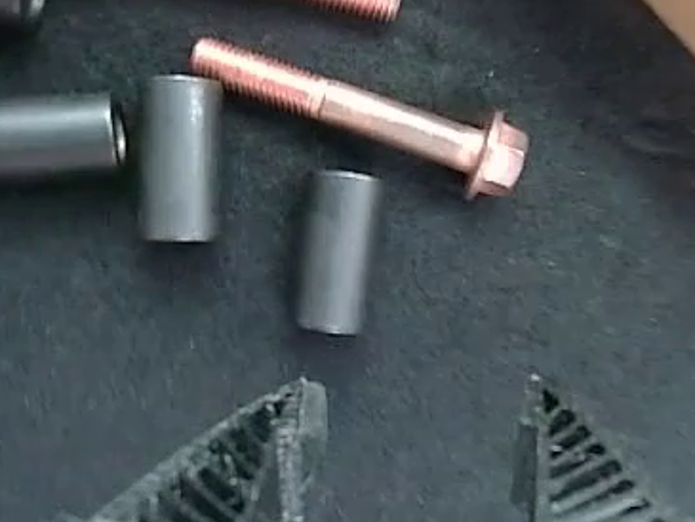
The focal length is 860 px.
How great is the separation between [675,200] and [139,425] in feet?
0.446

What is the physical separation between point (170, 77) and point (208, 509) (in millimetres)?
105

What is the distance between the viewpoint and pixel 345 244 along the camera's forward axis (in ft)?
0.608

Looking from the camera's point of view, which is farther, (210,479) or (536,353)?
(536,353)

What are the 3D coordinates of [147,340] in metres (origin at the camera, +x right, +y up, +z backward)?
(-0.046, -0.018, -0.199)

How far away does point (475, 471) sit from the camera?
0.205 m

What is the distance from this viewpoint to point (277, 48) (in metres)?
0.196

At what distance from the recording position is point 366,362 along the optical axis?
7.96 inches

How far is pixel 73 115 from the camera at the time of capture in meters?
0.183

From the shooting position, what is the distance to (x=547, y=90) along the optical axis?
7.89 inches

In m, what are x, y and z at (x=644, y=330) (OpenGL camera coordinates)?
(0.071, -0.017, -0.205)

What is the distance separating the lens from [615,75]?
0.660 ft

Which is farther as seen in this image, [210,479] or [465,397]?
[465,397]

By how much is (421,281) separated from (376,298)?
0.011 metres

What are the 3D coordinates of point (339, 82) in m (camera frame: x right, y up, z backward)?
(-0.002, 0.040, -0.197)

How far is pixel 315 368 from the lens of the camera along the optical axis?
0.661 feet

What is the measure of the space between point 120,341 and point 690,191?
0.137m

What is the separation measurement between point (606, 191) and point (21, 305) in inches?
5.41

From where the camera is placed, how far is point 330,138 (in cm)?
19.8

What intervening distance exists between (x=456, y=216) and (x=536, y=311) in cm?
3.0
